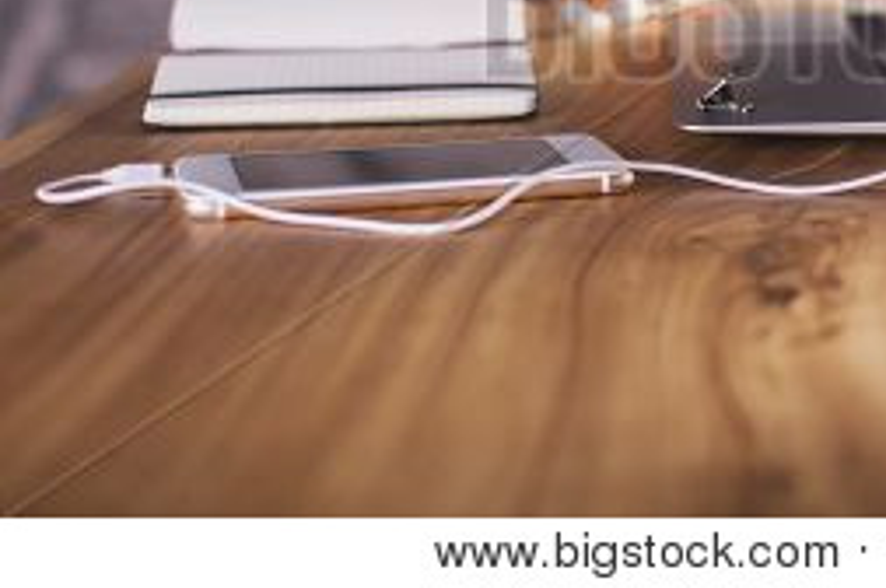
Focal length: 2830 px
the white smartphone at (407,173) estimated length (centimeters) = 14.0
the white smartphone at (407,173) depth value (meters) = 0.884
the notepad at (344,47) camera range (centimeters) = 105.3
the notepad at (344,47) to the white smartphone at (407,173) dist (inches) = 7.1
